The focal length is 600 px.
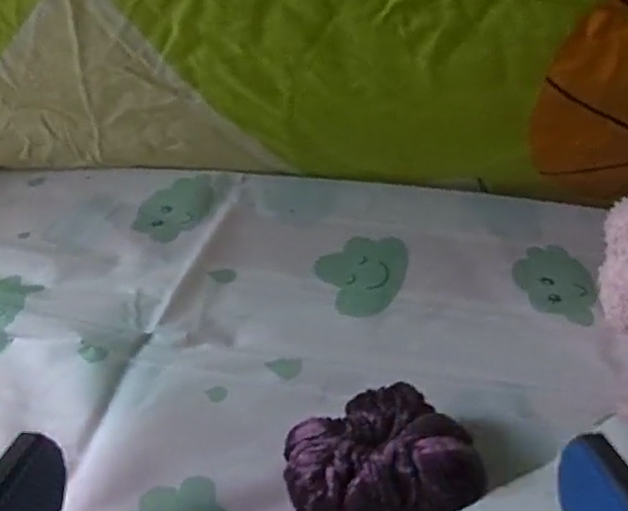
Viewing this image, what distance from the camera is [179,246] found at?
0.309 m

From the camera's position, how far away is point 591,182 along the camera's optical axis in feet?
1.057

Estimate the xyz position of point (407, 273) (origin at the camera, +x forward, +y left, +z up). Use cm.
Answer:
(29.2, -4.6, -0.9)

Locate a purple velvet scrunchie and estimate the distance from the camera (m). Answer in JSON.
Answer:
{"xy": [376, 472], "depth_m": 0.158}

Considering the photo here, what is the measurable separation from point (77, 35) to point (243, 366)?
0.209 m

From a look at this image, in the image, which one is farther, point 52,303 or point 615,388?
point 52,303

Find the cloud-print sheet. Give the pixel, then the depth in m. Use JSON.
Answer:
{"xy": [152, 306], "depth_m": 0.266}

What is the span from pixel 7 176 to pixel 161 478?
288 mm

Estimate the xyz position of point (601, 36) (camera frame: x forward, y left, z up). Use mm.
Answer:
(255, -141, 108)

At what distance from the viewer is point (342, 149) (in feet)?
1.096

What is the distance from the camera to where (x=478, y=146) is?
0.315 metres

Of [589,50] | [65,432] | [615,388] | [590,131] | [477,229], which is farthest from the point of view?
[477,229]

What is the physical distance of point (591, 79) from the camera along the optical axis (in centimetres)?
27.0

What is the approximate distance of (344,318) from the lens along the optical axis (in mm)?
262

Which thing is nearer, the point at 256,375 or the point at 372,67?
the point at 256,375

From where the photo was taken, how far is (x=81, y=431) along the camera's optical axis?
0.201 metres

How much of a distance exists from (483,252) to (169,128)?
0.636 feet

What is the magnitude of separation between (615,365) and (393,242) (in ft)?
0.435

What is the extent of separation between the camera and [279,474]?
0.623 ft
